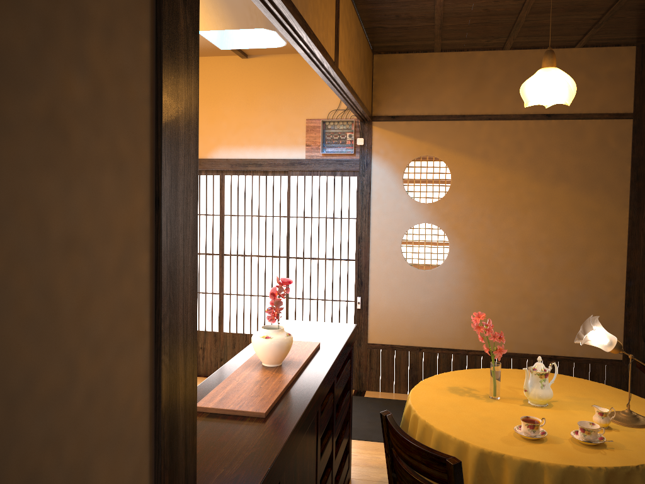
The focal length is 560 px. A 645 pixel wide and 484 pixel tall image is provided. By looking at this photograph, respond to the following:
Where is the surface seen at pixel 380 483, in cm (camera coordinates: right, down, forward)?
(36, 159, 344)

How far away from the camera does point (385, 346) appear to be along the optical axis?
16.6 ft

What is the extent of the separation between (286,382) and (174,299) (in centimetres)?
121

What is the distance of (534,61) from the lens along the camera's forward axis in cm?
471

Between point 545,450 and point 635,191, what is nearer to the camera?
point 545,450

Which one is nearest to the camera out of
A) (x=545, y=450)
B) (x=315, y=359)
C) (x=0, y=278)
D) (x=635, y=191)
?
(x=0, y=278)

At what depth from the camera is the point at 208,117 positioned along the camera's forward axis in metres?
5.28

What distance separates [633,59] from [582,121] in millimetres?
627

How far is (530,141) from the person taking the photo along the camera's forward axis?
4.74 metres

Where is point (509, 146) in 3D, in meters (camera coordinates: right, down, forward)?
(1.60, -0.68, 4.78)

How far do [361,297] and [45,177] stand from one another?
4.39m

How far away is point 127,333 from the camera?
1045 mm

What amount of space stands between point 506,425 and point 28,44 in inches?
100

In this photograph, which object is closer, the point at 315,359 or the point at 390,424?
the point at 390,424

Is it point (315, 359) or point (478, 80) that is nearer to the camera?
point (315, 359)

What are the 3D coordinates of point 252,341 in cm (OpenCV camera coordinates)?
(-31, 52, 249)

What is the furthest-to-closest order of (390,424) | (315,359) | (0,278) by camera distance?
1. (315,359)
2. (390,424)
3. (0,278)

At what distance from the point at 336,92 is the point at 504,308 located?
2.47 m

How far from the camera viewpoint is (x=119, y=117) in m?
1.00

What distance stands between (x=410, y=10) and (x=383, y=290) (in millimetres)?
2391

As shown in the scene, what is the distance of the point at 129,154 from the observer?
40.8 inches

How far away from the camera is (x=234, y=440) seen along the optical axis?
5.86 feet

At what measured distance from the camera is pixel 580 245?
15.4ft
